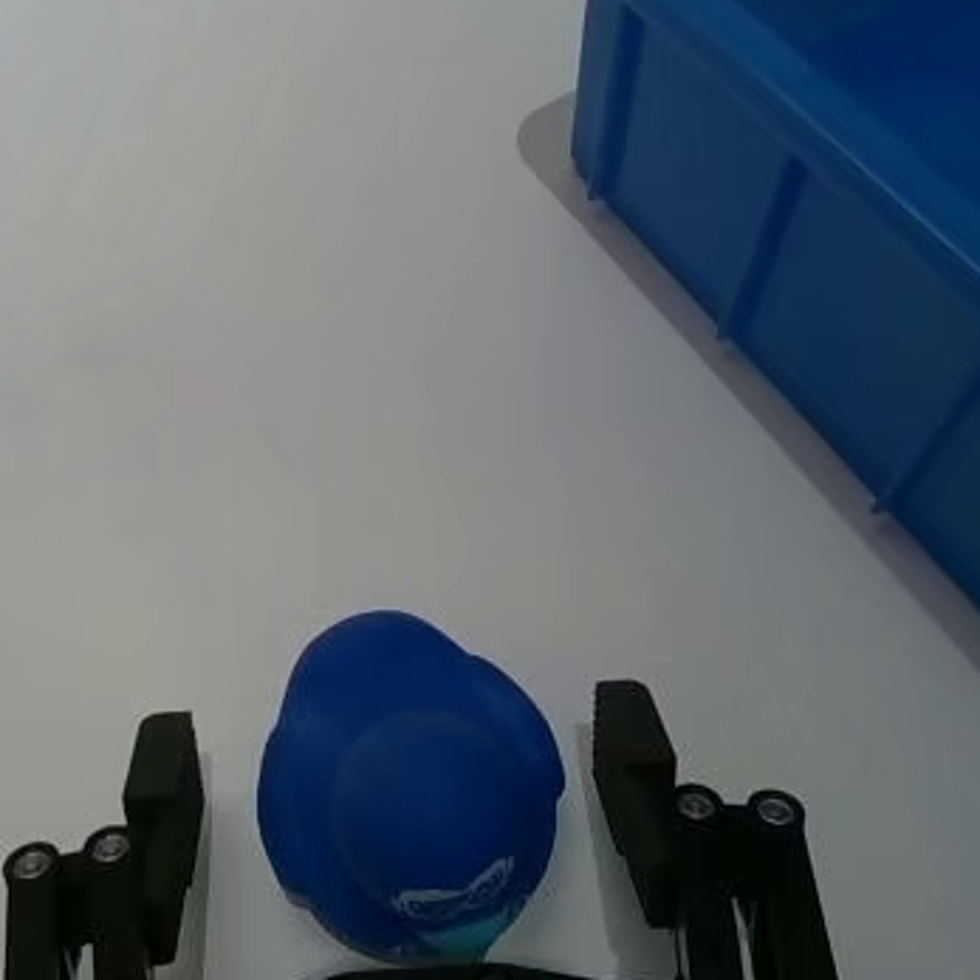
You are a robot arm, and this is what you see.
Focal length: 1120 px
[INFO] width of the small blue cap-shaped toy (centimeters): 5
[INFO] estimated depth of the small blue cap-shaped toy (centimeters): 15
